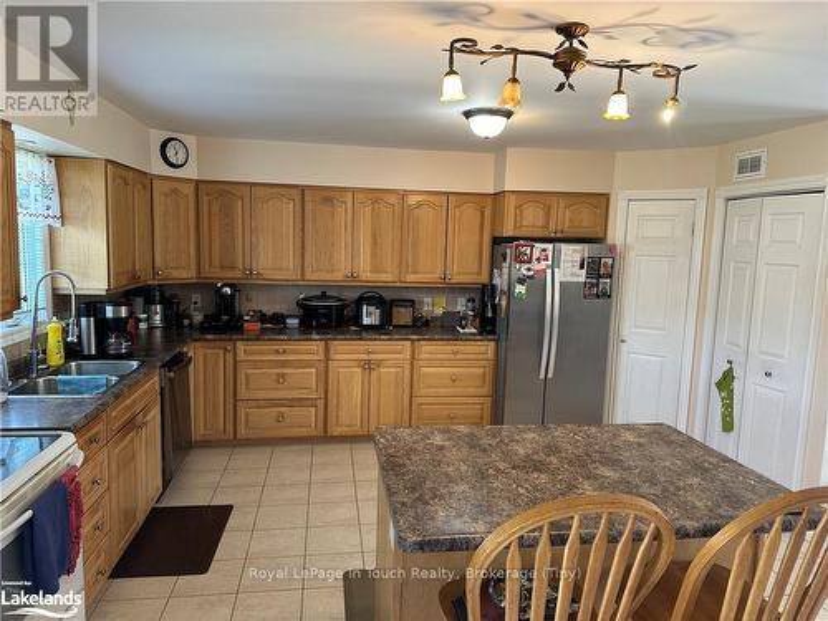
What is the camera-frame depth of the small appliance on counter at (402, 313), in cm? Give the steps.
Edge pixels: (402, 298), (402, 327)
Physical size across the line of sight ≈ 24.7 cm
Size in pixels = 327 - 298 = 29 px
Focal length ≈ 560 px
Distance = focal length · physical size / size in pixels = 560 · 24.7 / 29 = 477.0 cm
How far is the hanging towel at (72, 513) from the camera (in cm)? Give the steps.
Edge pixels: (68, 468), (74, 571)
Physical size across the line of sight ≈ 36.2 cm
Size in pixels = √((74 - 68)² + (571 - 468)²) = 103 px
Distance = focal length · physical size / size in pixels = 560 · 36.2 / 103 = 196.8 cm
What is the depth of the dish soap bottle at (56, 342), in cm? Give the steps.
Edge pixels: (55, 317), (55, 368)
Physical size across the line of sight ≈ 27.3 cm
Size in pixels = 368 - 317 = 51 px
Distance = focal length · physical size / size in pixels = 560 · 27.3 / 51 = 299.8 cm
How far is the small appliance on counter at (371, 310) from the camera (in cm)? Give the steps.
Edge pixels: (370, 290), (370, 329)
Physical size across the line of sight ≈ 31.5 cm
Size in pixels = 329 - 290 = 39 px
Distance = focal length · physical size / size in pixels = 560 · 31.5 / 39 = 452.3 cm
